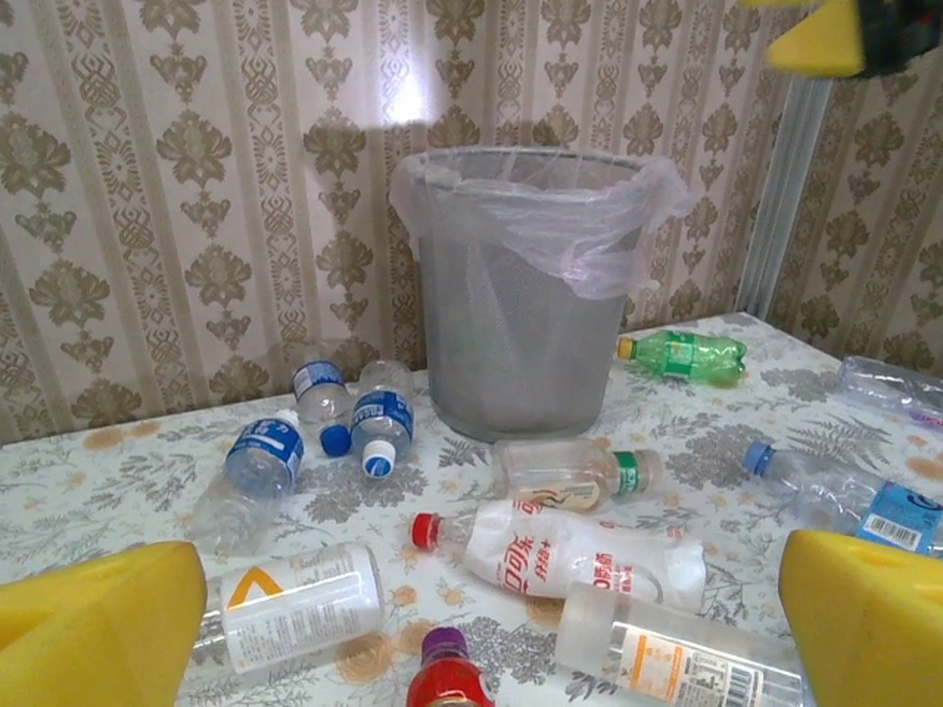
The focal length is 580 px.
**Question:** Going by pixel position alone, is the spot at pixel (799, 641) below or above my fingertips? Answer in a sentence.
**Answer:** The spot at pixel (799, 641) appears below the fingertips in the picture.

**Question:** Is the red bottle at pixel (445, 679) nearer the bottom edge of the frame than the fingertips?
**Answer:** Yes.

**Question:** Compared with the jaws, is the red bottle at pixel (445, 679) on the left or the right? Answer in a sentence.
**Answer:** For alignment with the red bottle at pixel (445, 679), the direction of travel is left.

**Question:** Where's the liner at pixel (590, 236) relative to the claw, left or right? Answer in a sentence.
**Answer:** In this image, the liner at pixel (590, 236) sits on the gripper's right.

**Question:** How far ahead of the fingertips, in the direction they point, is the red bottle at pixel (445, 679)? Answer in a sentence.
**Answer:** The fingertips would draw level with the red bottle at pixel (445, 679) after a forward move of 15.5 cm.

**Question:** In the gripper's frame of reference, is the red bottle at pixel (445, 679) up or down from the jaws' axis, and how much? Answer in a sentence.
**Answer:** The up/down offset of the red bottle at pixel (445, 679) from the tool axis, in the gripper frame, is 25.6 cm down.

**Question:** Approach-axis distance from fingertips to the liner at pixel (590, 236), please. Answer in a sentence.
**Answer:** The remaining forward travel before the fingers are even with the liner at pixel (590, 236) is 42.0 cm.

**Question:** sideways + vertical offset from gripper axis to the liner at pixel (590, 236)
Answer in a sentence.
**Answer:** The sideways and vertical offset from the gripper's axis to the liner at pixel (590, 236) is 9.4 cm right and 5.2 cm down.

